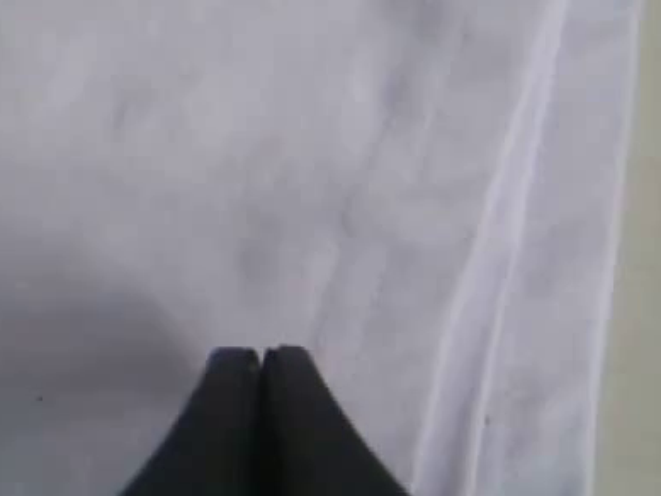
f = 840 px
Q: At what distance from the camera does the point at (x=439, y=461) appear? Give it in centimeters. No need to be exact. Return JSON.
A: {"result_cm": 15}
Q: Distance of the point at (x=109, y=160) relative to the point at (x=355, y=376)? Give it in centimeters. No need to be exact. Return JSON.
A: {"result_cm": 6}
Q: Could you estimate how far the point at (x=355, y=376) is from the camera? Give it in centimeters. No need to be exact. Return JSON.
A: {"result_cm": 15}
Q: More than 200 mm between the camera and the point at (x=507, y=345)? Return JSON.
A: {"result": false}
